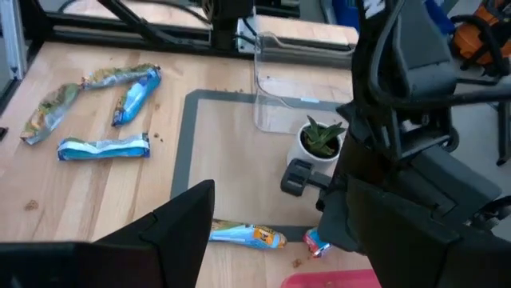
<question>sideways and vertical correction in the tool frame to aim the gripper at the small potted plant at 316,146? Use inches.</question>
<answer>Right 3.3 inches, down 3.5 inches</answer>
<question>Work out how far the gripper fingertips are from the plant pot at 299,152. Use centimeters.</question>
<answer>30.4 centimeters</answer>
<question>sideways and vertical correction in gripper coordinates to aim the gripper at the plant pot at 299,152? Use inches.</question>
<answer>Right 2.2 inches, down 3.8 inches</answer>
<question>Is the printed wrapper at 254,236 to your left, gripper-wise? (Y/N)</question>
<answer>Y</answer>
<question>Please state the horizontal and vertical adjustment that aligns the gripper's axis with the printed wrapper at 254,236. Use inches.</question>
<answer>Left 0.6 inches, down 7.4 inches</answer>
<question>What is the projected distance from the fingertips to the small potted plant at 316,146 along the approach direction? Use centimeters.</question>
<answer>28.3 centimeters</answer>
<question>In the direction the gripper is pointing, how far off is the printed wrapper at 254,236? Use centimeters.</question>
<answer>19.6 centimeters</answer>
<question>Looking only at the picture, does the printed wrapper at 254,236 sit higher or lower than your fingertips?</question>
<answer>Lower</answer>
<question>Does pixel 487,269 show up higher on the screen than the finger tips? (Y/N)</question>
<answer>N</answer>
